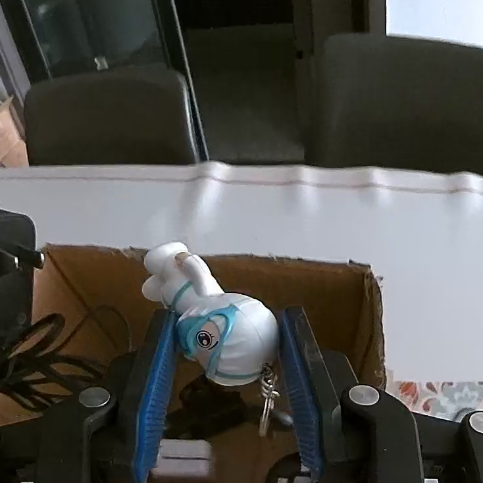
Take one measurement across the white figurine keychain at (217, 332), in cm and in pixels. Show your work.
Physical size: about 2.4 cm
Edge pixels: (191, 358), (254, 298)
Size in the image = sqrt((254 - 191)^2 + (358 - 298)^2) = 87 px
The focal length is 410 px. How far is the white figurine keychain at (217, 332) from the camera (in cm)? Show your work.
Depth = focal length * physical size / size in the image = 410 * 2.4 / 87 = 11.3 cm
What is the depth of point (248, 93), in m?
2.24
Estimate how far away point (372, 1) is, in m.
1.04
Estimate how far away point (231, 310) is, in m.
0.11
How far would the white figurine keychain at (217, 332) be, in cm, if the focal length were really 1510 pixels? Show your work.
Depth = focal length * physical size / size in the image = 1510 * 2.4 / 87 = 41.7 cm
